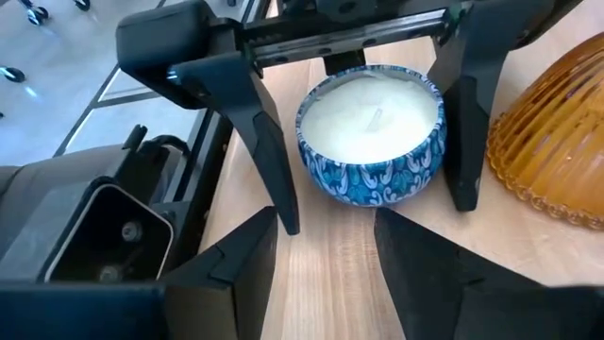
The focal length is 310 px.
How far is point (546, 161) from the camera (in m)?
0.109
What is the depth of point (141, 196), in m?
0.136
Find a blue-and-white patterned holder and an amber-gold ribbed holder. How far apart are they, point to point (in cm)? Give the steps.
Blue-and-white patterned holder: at (374, 184), depth ~ 11.6 cm
Amber-gold ribbed holder: at (545, 135), depth ~ 10.8 cm
Offset across the image ~ 6.2 cm
Depth offset = 11.6 - 10.8 = 0.8 cm
Distance = sqrt(offset across the image**2 + depth offset**2) = sqrt(6.2**2 + 0.8**2) = 6.3 cm
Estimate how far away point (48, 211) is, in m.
0.107
